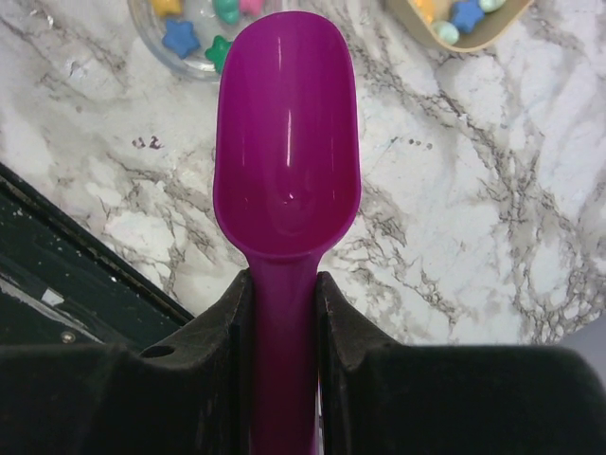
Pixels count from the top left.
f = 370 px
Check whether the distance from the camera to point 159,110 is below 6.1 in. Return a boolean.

false

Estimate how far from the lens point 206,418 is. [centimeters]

6.4 cm

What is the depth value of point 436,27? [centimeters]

26.5 cm

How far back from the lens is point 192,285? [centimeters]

34.8 cm

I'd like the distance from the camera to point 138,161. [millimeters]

287 mm

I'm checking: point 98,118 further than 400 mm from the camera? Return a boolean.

false

